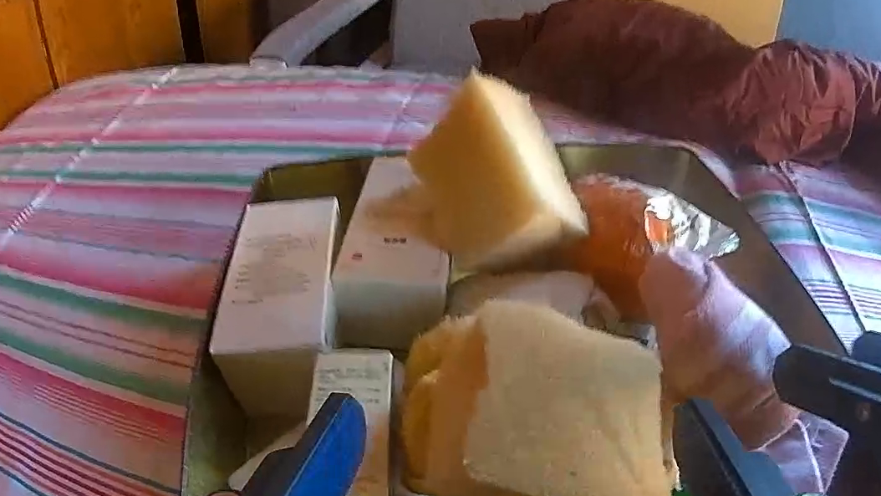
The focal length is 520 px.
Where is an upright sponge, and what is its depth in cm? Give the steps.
Position in the image: (496, 178)
Edge pixels: (452, 100), (526, 259)
Size in the image = sqrt((526 - 452)^2 + (259 - 100)^2) = 175 px
Real size ≈ 7.8 cm
Depth = focal length * real size / size in the image = 520 * 7.8 / 175 = 23.2 cm
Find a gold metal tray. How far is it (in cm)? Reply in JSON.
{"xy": [639, 157], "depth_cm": 33.0}
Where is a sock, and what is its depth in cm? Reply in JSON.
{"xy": [705, 329], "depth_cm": 17.6}
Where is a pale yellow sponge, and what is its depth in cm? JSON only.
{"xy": [563, 412], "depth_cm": 13.2}
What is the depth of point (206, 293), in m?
0.271
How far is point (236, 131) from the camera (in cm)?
40.1
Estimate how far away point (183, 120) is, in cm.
41.5
